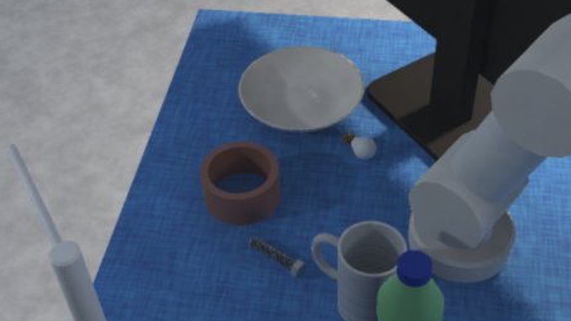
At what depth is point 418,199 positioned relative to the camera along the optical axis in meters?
0.87

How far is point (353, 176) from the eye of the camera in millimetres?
1030

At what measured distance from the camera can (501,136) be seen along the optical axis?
2.487ft

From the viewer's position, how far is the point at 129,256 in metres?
0.96

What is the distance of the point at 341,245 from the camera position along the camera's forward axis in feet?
2.77

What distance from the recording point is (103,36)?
2.60 metres

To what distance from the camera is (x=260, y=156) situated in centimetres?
100.6

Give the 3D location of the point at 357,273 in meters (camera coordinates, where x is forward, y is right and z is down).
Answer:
(0.810, 0.070, 0.111)

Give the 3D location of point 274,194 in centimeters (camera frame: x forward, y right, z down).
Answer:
(97.9, -1.4, 4.1)

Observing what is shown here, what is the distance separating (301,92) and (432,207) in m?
0.33

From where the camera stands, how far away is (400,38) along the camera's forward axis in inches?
47.75

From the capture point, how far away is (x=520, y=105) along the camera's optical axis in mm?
698

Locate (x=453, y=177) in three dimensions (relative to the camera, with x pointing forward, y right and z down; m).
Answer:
(0.839, 0.171, 0.017)
